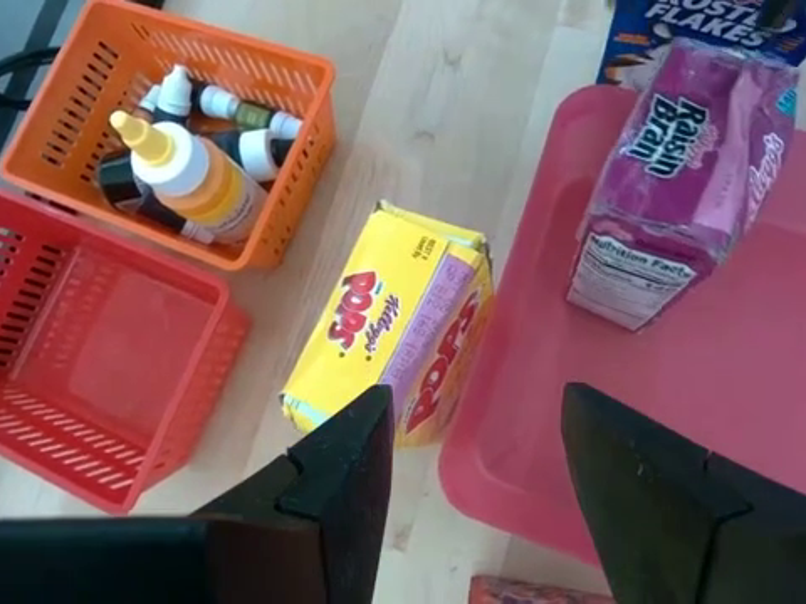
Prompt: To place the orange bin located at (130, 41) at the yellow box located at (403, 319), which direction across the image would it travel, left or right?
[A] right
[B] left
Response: A

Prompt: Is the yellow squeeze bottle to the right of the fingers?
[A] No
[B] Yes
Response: A

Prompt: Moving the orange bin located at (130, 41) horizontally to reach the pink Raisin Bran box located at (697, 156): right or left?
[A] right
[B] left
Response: A

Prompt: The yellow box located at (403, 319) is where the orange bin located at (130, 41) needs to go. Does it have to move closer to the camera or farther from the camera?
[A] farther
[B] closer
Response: B

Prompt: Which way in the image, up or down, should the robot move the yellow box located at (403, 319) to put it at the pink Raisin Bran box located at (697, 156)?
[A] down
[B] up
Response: B

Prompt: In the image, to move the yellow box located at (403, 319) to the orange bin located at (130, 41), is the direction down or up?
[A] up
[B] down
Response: A

